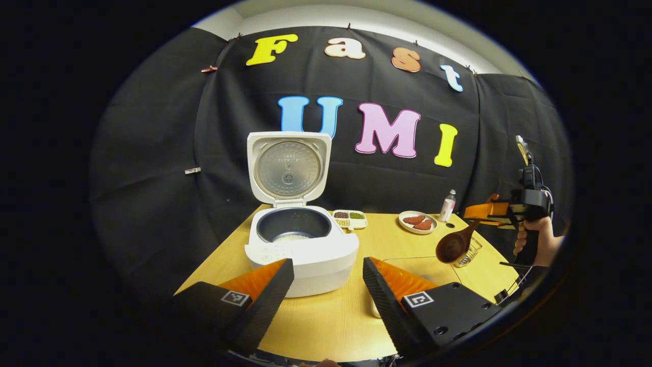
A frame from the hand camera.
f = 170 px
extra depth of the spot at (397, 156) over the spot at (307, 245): 51.3 cm
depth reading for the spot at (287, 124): 76.5 cm
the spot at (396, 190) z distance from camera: 86.2 cm
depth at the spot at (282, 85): 67.6 cm
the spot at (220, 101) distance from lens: 66.8 cm
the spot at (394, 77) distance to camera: 64.2 cm
